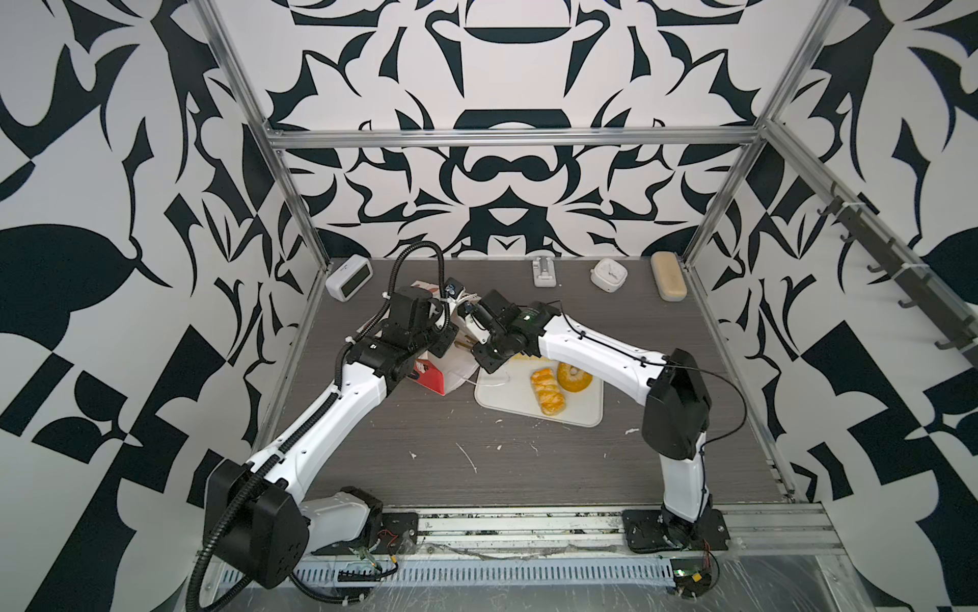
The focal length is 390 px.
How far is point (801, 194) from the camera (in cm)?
80.3
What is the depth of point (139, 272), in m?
0.619
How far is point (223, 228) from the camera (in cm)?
82.8
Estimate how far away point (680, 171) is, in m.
1.046
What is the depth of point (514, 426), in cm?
89.2
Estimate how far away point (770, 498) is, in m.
0.803
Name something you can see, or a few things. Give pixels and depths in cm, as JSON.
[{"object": "long braided fake bread", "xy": [548, 391], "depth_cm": 89.6}, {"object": "white digital clock", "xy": [347, 281], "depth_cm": 108.7}, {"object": "small white alarm clock", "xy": [608, 274], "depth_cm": 115.0}, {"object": "beige glasses case", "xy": [671, 282], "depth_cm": 112.5}, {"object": "small circuit board", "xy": [690, 574], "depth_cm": 71.5}]
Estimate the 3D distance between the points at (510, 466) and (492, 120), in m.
0.801
